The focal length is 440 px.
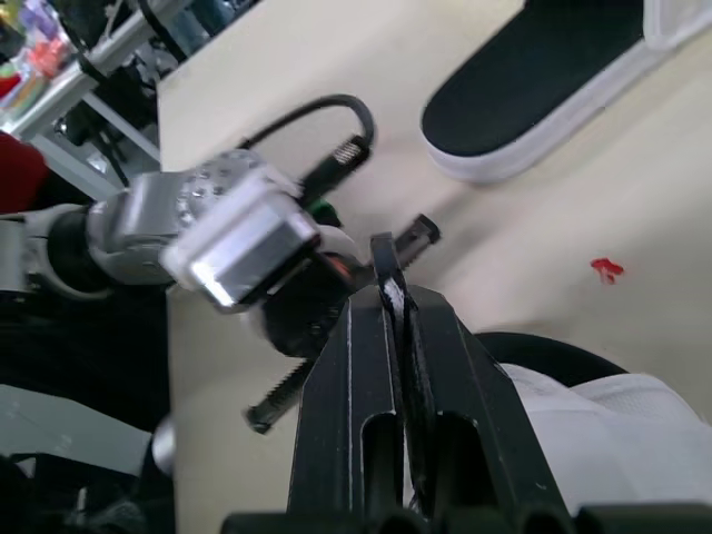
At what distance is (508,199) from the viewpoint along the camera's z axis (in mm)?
243

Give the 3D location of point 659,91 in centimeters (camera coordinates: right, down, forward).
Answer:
(15.9, -9.6, 22.7)

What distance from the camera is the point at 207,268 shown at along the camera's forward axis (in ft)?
0.449

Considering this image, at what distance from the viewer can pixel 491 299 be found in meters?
0.218

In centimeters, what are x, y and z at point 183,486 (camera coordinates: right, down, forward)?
(-10.7, 13.1, 26.2)

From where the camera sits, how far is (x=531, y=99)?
0.769ft

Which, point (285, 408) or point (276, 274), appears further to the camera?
point (285, 408)

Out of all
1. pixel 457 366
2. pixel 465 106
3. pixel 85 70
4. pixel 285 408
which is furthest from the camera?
pixel 85 70

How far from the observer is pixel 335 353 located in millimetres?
72

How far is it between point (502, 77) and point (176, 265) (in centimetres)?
21.6

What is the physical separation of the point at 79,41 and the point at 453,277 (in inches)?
56.86

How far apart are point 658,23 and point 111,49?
4.363 feet

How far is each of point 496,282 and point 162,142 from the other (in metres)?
0.470

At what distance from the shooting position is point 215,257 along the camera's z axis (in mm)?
137

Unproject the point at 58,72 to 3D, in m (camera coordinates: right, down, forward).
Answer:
(-0.879, -0.581, 1.242)

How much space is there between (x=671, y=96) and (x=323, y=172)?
195mm

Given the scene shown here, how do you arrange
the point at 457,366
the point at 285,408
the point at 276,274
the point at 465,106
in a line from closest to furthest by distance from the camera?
the point at 457,366
the point at 276,274
the point at 285,408
the point at 465,106

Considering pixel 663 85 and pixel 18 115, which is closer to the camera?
pixel 663 85

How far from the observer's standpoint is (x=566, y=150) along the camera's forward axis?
238mm

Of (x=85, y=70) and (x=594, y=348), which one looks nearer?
(x=594, y=348)

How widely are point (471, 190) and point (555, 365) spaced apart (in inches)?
4.88

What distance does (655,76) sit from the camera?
0.232 m

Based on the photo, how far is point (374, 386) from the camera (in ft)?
0.215
